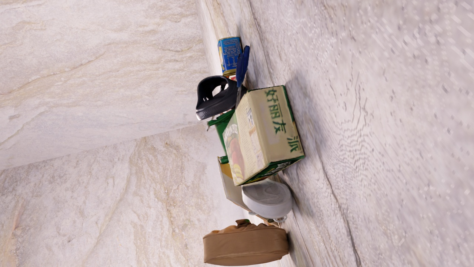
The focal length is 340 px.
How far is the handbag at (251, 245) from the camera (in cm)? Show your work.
Edges: (203, 242), (289, 242)
Physical size across the view ~ 20.8 cm
Size in the image = 289 - 203 = 86 px
Distance from the camera = focal length * physical size / size in the image = 340 * 20.8 / 86 = 82.2 cm
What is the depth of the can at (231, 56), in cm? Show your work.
Edges: (227, 37), (234, 75)
Physical size across the view ~ 9.5 cm
Size in the image = sqrt((234 - 227)**2 + (75 - 37)**2) = 39 px
Distance from the camera = focal length * physical size / size in the image = 340 * 9.5 / 39 = 82.8 cm
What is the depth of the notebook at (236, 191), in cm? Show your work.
Edges: (218, 156), (275, 225)
Physical size across the view ~ 23.5 cm
Size in the image = sqrt((275 - 218)**2 + (225 - 156)**2) = 89 px
Distance from the camera = focal length * physical size / size in the image = 340 * 23.5 / 89 = 89.8 cm
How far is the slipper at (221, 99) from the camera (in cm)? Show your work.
Edges: (213, 75), (213, 116)
Physical size across the view ~ 9.8 cm
Size in the image = 116 - 75 = 41 px
Distance from the camera = focal length * physical size / size in the image = 340 * 9.8 / 41 = 81.3 cm
